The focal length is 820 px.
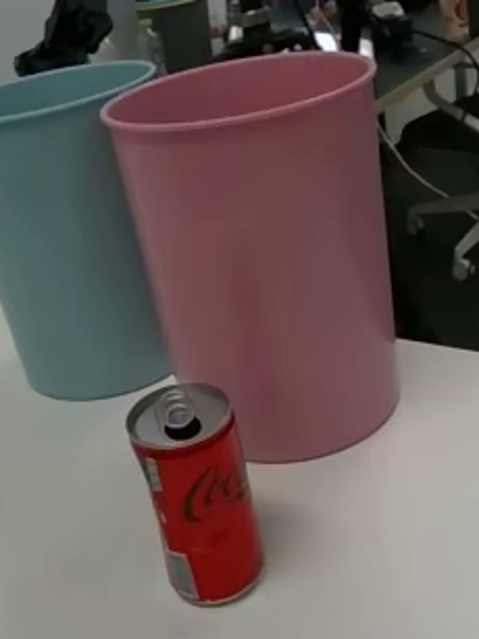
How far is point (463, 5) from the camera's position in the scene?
2.112 m

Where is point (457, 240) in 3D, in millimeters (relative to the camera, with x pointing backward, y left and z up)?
(-2826, -750, 276)

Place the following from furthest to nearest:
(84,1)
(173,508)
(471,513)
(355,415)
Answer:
(84,1), (355,415), (471,513), (173,508)

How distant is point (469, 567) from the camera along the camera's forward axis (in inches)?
16.48

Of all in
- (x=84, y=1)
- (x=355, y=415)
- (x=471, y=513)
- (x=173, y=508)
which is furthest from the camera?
(x=84, y=1)

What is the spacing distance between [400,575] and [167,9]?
1.883 m

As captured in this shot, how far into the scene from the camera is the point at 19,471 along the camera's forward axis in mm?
559

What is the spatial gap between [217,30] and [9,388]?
75.27 inches

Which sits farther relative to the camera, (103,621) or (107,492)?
(107,492)

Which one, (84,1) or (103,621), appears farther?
(84,1)

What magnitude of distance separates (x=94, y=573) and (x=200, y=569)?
8.1 centimetres

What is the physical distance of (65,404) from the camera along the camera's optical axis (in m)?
0.624

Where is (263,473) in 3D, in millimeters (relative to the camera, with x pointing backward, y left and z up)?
(-513, -15, -95)

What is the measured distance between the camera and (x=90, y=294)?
0.581m

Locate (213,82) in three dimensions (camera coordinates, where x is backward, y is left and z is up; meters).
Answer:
(-0.547, 0.018, 0.161)

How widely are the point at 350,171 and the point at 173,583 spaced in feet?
0.783

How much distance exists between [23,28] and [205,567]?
180.1cm

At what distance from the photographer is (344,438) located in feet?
1.686

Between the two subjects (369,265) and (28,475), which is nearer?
(369,265)

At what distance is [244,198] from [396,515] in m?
0.194

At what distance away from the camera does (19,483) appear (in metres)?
0.544

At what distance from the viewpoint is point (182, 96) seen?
54.3cm

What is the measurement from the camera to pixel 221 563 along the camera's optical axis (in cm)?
41.0
